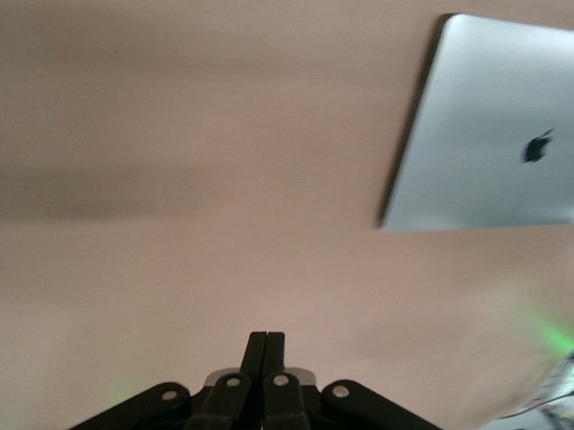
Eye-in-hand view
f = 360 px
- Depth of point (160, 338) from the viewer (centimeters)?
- 40.2 centimeters, roughly.
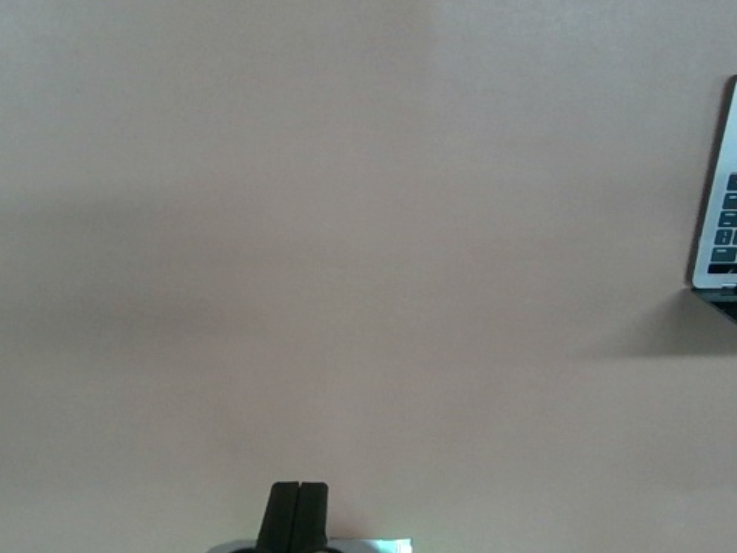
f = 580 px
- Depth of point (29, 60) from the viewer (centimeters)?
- 50.9 centimeters, roughly.
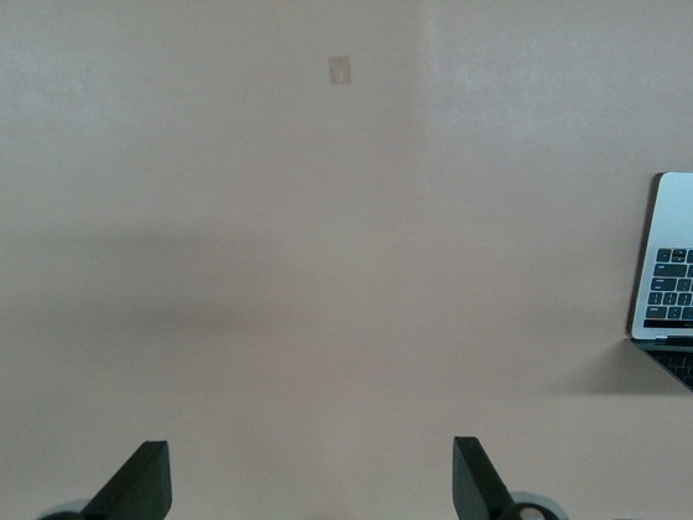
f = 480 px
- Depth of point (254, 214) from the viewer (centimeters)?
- 57.3 centimeters, roughly.
